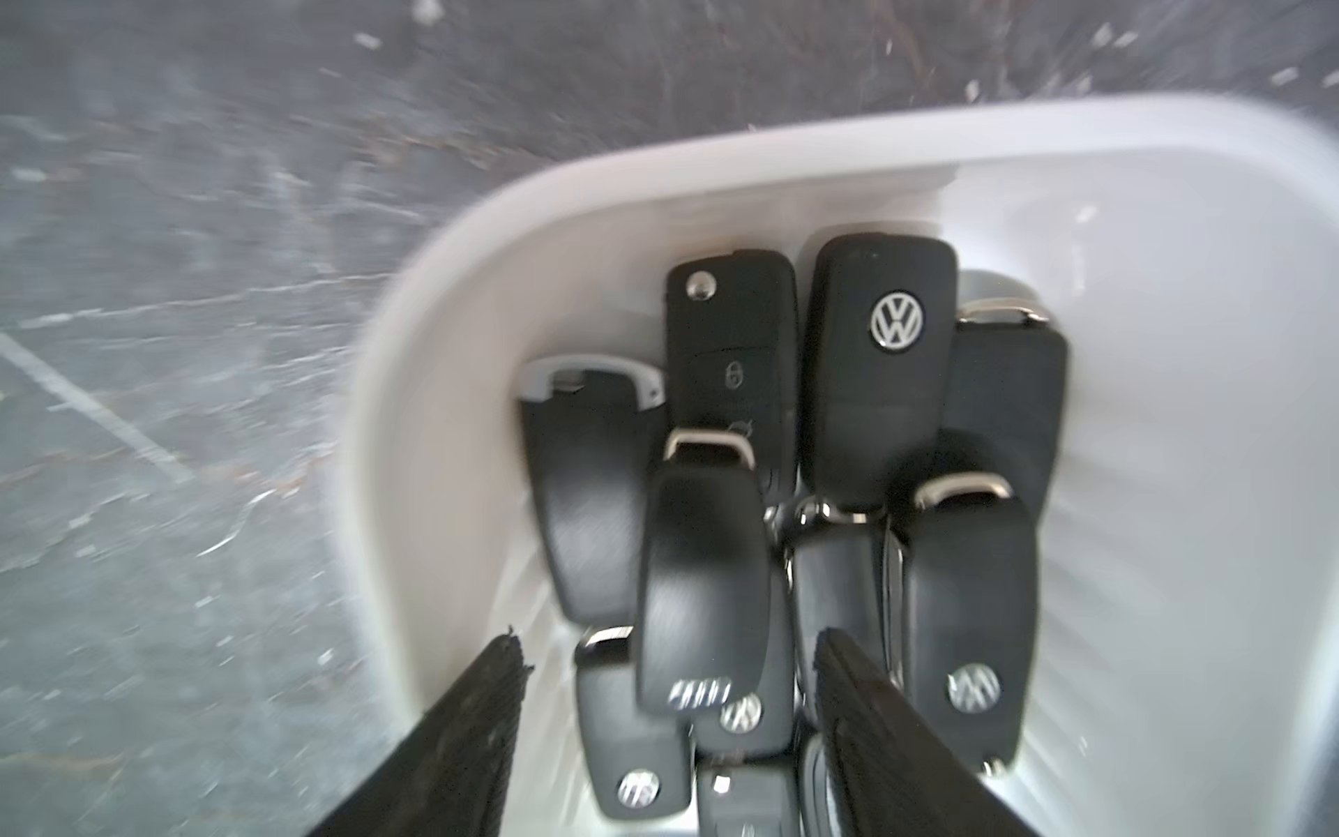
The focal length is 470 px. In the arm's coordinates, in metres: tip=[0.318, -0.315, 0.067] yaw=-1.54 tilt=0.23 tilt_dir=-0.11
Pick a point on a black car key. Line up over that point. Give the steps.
Black car key: at (698, 580)
Going straight down, the gripper lands at: (666, 614)
Offset right in the image ≈ 0.007 m
Offset up in the image ≈ 0.009 m
Image right, in the arm's axes = (cos(yaw), sin(yaw)) = (cos(-1.54), sin(-1.54)) = (0.031, -1.000)
Image up, in the arm's axes = (-sin(yaw), cos(yaw)) = (1.000, 0.031)
Move = offset right × image right + offset up × image up = 0.007 × (0.031, -1.000) + 0.009 × (1.000, 0.031) = (0.009, -0.007) m
New position = tip + move = (0.318, -0.315) + (0.009, -0.007) = (0.327, -0.322) m
Distance to move = √(0.009² + (-0.007)²) = 0.011 m
Already lined up (within 0.02 m)? 0.011 < 0.02, so yes
